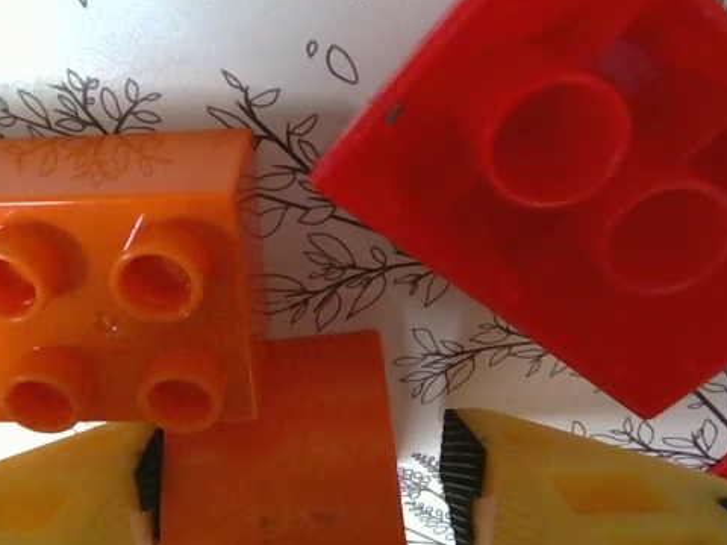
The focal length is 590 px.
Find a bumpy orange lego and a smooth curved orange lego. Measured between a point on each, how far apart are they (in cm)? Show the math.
Bumpy orange lego: pixel (35, 282), depth: about 6.0 cm
Smooth curved orange lego: pixel (285, 494), depth: about 7.5 cm
Offset across the image: about 3.8 cm
Depth offset = 7.5 - 6.0 = 1.5 cm
Distance = sqrt(offset across the image^2 + depth offset^2) = sqrt(3.8^2 + 1.5^2) = 4.1 cm
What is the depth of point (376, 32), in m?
0.069
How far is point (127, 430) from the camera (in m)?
0.082
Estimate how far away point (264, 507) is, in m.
0.074
